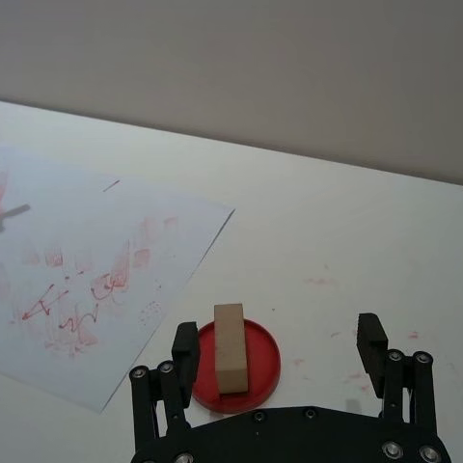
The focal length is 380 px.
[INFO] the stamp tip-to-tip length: 6 centimeters
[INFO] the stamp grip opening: 2 centimeters
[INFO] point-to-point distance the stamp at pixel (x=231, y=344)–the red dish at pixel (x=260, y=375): 4 centimeters
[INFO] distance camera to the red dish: 27 centimeters
